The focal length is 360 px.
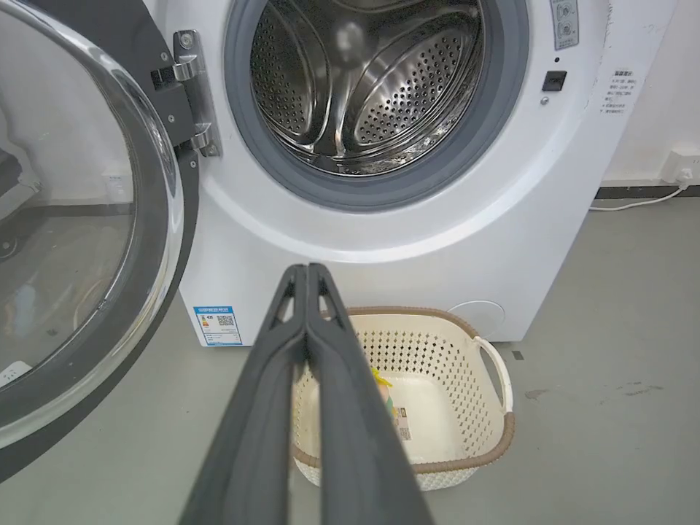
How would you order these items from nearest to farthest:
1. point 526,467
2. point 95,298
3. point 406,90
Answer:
point 95,298, point 526,467, point 406,90

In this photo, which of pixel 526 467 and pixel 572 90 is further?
pixel 526 467

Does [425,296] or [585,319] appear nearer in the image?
[425,296]

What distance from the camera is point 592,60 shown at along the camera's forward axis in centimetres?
39.2

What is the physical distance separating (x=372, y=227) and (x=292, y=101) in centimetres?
40.0

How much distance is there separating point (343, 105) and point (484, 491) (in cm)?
73.9

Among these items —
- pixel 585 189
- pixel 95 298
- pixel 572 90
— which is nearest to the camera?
pixel 95 298

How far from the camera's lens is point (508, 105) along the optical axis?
42.7 cm

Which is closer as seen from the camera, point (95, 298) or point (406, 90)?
point (95, 298)

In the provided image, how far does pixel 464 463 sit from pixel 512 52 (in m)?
0.45

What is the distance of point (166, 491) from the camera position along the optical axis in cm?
50.1

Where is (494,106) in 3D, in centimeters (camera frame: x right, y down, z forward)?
(16.8, -18.4, 42.7)

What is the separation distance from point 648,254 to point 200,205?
1069 millimetres

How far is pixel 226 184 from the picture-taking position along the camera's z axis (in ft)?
1.52

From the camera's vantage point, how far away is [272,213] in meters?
0.50

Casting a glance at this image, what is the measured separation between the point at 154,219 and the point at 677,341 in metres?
0.95

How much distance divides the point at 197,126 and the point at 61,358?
0.28 metres

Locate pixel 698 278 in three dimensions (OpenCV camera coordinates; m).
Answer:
(0.818, 0.037, 0.872)

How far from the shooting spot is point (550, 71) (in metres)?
0.40

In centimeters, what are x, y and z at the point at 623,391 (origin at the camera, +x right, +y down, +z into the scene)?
(47.5, 22.6, 65.1)

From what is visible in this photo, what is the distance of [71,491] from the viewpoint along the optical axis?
493mm

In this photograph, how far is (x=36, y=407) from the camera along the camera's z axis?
22.4cm

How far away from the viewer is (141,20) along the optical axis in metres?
0.28
